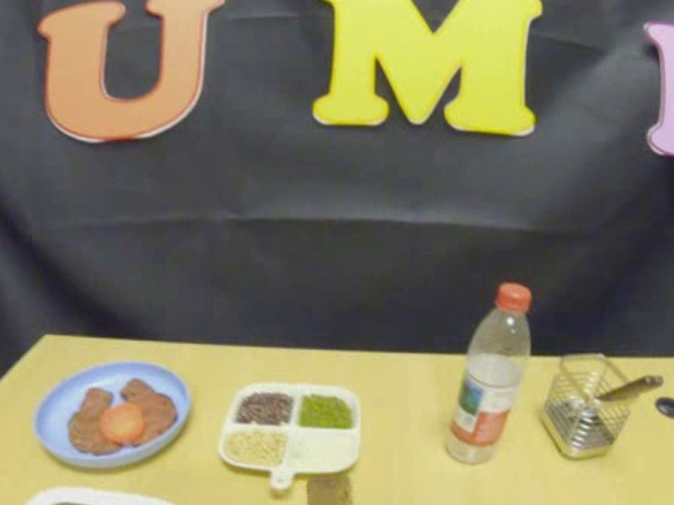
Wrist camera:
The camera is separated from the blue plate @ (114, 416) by 20 in.
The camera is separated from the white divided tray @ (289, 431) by 21 in.
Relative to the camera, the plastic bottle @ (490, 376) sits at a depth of 18 in.
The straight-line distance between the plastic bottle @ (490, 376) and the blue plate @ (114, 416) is 17 in.
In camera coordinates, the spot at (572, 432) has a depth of 19 in.
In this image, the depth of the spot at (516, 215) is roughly 31 in.
